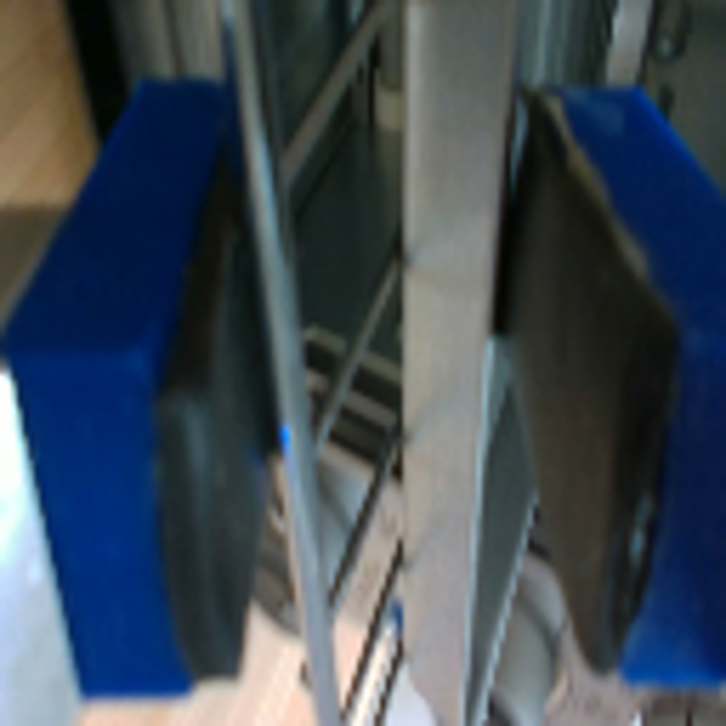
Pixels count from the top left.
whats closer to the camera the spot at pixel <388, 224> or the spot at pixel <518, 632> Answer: the spot at pixel <518, 632>
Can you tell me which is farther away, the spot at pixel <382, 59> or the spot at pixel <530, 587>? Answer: the spot at pixel <382, 59>
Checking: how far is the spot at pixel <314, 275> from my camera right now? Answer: 9.4 in
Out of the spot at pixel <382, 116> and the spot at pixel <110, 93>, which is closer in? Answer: the spot at pixel <110, 93>
